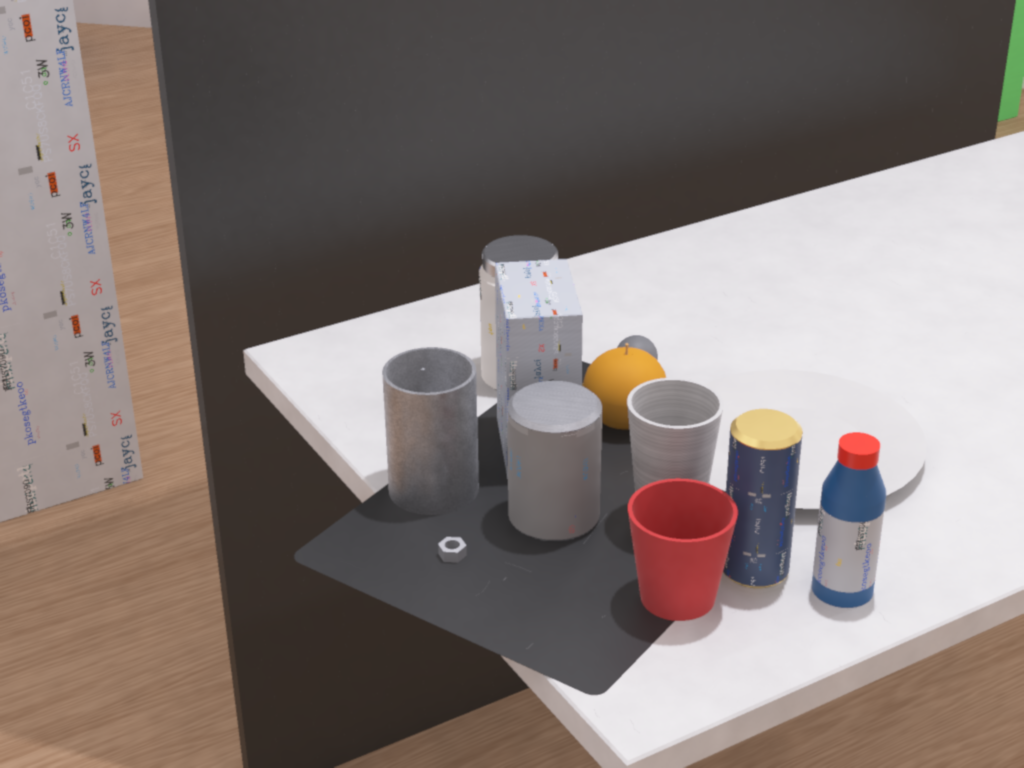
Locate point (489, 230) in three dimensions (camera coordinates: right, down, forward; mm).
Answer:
(-25, -168, 1823)

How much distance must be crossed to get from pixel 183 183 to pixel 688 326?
50.8 centimetres

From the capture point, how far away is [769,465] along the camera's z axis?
1210 mm

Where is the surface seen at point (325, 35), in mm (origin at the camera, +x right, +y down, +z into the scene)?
(-181, -338, 1614)

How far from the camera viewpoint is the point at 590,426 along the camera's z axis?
1.280 m

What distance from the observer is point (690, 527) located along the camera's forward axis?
1267 mm

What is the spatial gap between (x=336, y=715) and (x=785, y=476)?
3.190 feet

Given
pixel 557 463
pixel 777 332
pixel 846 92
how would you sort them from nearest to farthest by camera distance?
1. pixel 557 463
2. pixel 777 332
3. pixel 846 92

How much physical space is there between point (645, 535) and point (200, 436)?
1640mm

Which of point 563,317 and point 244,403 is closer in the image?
point 563,317

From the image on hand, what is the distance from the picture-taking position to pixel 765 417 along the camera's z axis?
4.042 feet

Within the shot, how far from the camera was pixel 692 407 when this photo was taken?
1328mm

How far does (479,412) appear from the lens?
1.495m

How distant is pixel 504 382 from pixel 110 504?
53.05 inches

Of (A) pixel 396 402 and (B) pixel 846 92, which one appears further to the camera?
(B) pixel 846 92

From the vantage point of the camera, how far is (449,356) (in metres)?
1.362

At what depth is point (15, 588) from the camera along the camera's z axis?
2.384m
